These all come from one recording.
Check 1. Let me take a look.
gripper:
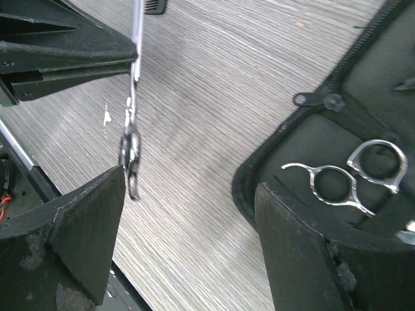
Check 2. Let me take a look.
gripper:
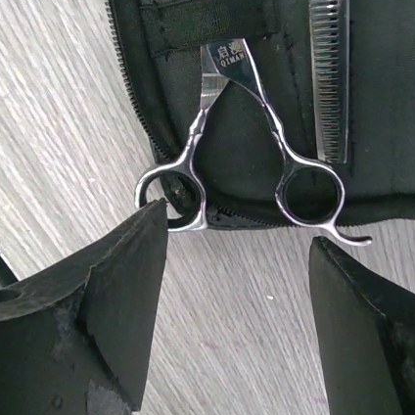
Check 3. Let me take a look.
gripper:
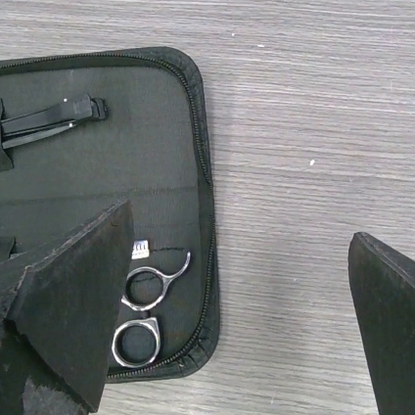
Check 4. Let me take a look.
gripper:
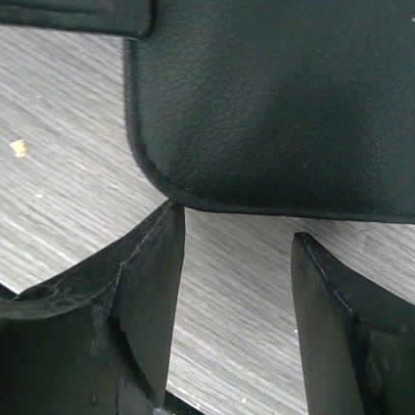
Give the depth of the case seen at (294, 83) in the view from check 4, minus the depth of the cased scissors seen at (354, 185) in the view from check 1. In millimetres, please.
-54 millimetres

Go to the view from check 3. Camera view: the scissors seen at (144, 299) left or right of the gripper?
left

